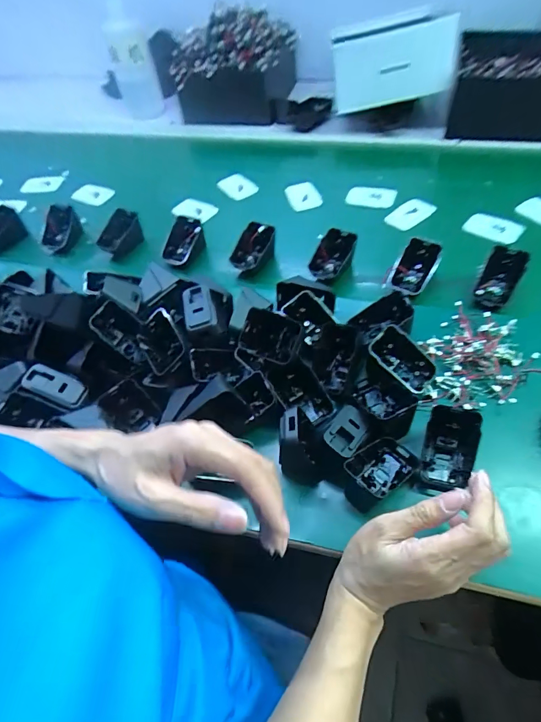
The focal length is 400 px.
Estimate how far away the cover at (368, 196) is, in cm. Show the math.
Edges: (346, 196), (395, 200)
Actual span ≈ 7.5 cm
Span in the image = √((395 − 346)² + (200 − 196)²) = 49 px
Depth = focal length × actual span ÷ span in the image = 400 × 7.5 ÷ 49 = 61.2 cm
